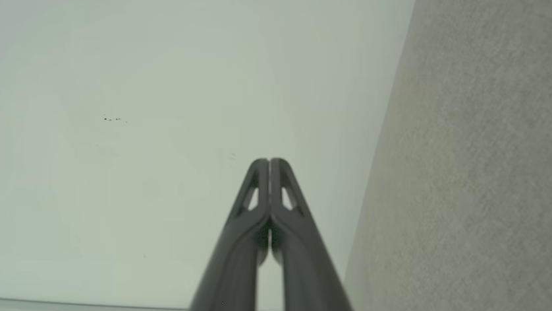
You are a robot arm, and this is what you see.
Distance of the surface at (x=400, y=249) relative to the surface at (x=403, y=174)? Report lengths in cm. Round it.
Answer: Approximately 8 centimetres
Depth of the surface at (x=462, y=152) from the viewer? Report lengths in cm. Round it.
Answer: Approximately 23 centimetres
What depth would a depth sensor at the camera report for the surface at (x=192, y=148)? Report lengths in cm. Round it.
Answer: Approximately 69 centimetres
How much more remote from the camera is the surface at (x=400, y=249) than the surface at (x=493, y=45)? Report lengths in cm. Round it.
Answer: Approximately 14 centimetres
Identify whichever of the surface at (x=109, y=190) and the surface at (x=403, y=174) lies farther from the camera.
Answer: The surface at (x=109, y=190)
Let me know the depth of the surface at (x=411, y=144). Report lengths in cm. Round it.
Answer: Approximately 31 centimetres
